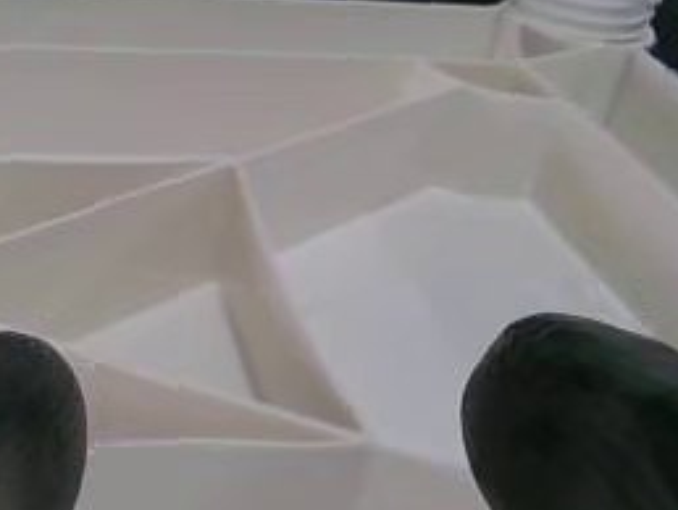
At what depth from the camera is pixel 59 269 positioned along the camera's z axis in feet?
0.69

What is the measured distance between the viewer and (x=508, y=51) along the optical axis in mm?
355

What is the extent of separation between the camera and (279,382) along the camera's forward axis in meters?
0.21

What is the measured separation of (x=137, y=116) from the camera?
280 millimetres

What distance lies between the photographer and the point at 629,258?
0.941 ft

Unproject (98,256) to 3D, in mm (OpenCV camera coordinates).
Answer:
(-50, 0, 215)

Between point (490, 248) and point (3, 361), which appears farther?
point (490, 248)

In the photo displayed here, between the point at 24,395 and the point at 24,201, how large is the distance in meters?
0.15

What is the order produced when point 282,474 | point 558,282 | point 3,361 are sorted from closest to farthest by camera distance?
point 3,361
point 282,474
point 558,282

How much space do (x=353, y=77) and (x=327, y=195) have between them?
0.05 meters

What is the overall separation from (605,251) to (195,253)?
0.382ft

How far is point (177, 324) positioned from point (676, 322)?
4.88 inches

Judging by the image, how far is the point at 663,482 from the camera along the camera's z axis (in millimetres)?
74

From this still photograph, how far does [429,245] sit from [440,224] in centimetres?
1.2

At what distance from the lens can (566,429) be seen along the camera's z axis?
88 millimetres

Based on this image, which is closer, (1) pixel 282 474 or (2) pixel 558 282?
(1) pixel 282 474

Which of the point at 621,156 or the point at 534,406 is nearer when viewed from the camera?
the point at 534,406

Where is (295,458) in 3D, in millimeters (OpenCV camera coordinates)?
(-7, 32, 168)

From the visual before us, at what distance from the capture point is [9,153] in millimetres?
266

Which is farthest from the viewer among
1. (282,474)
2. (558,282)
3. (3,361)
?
(558,282)

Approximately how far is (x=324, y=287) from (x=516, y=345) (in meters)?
0.15

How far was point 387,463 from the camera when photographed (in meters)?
0.17

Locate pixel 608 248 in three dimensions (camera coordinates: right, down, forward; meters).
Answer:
(0.069, -0.001, 0.292)
